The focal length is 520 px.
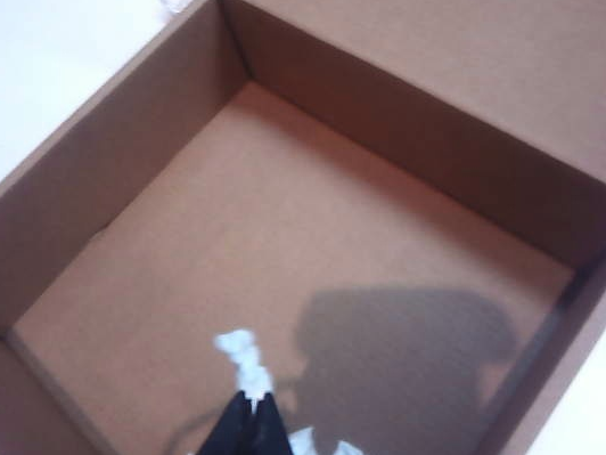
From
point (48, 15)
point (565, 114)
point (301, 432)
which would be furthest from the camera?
point (48, 15)

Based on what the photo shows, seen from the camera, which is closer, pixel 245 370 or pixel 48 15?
pixel 245 370

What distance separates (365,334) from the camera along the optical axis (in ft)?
0.716

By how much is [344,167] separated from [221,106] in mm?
79

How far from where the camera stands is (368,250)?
0.763ft

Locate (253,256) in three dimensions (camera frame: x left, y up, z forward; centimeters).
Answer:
(2.3, -1.3, 24.2)

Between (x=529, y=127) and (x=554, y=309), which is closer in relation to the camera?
(x=529, y=127)

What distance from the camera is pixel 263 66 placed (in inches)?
10.33

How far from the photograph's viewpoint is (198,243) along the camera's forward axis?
0.250 meters

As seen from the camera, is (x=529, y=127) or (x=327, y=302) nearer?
(x=529, y=127)

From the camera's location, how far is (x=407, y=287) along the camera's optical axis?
0.223 metres

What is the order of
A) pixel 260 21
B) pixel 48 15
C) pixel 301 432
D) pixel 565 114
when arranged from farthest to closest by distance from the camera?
pixel 48 15 > pixel 260 21 > pixel 301 432 > pixel 565 114

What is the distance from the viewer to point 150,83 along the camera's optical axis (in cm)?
23.6

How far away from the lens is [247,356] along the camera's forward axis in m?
0.222

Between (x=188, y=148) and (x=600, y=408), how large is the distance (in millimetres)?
218

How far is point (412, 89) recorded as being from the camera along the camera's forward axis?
194 mm

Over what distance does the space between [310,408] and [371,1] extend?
0.169 meters

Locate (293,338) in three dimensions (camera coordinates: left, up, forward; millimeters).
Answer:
(4, -47, 223)

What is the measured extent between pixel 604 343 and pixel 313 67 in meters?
0.164

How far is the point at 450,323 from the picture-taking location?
0.701ft

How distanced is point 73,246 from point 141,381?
0.076 metres

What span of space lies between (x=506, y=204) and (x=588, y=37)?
68 millimetres

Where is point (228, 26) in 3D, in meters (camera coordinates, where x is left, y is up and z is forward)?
(0.037, 0.098, 0.252)
